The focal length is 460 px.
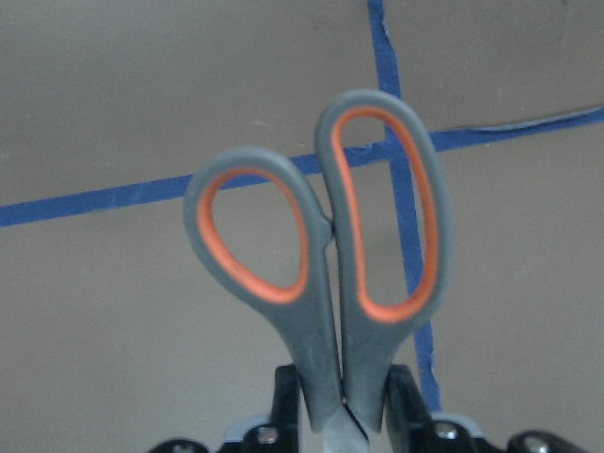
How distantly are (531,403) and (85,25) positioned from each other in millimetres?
293

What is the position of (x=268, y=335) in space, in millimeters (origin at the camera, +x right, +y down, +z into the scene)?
(-17, 56, 237)

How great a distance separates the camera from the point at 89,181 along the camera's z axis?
225mm

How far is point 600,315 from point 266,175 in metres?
0.191

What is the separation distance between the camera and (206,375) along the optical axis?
241 millimetres

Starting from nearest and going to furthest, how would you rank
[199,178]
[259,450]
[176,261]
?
[259,450]
[199,178]
[176,261]

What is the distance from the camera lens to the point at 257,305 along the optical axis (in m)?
0.146

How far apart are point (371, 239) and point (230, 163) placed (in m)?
0.082

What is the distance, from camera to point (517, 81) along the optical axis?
0.725 ft

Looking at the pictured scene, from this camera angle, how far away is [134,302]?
9.24 inches

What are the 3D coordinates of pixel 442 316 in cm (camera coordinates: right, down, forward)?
(7.3, 4.7, 23.9)

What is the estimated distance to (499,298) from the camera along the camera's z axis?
0.780ft

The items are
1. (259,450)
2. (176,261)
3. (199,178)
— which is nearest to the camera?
(259,450)

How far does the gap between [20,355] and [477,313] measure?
0.774 feet

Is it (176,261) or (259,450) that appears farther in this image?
(176,261)

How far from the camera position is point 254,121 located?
0.222 metres

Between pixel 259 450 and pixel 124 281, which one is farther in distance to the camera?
pixel 124 281

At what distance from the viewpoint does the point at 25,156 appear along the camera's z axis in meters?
0.223

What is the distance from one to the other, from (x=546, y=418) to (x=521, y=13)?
209mm

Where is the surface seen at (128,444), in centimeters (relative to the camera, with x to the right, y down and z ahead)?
(-9.2, 11.6, 24.7)

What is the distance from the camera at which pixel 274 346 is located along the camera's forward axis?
0.238 meters

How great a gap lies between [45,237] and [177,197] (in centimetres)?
6.8

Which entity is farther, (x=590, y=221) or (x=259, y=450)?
(x=590, y=221)
